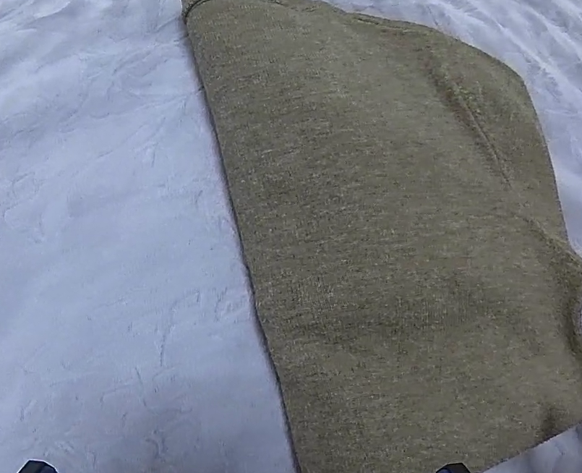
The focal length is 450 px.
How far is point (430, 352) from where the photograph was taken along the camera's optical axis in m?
0.201

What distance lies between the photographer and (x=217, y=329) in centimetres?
20.6

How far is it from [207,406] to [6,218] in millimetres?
146

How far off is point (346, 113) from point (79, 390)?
184 millimetres

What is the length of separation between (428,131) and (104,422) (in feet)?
0.742

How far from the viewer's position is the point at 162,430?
0.181 m

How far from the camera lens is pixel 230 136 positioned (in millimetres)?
225

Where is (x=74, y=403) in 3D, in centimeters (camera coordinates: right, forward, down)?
(-9.9, 17.6, 7.3)

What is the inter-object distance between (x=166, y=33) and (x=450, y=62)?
184mm

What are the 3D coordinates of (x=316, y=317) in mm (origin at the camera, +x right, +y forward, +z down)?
(11, 191, 35)

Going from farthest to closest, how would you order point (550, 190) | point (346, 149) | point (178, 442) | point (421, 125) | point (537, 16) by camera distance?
point (537, 16)
point (550, 190)
point (421, 125)
point (346, 149)
point (178, 442)

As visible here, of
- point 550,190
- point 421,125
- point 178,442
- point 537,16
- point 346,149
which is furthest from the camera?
point 537,16

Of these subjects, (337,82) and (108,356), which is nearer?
(108,356)

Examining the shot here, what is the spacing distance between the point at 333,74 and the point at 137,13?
14.1 cm

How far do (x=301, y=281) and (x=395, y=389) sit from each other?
2.52 inches

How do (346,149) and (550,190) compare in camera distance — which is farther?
(550,190)

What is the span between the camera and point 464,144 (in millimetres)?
254

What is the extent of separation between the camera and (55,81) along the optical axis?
236 millimetres

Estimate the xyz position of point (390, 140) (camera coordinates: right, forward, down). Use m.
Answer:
(0.051, 0.223, -0.050)

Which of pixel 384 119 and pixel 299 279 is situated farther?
pixel 384 119

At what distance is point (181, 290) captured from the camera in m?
0.210

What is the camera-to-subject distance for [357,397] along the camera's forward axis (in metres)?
0.180

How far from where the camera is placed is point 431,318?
0.203m
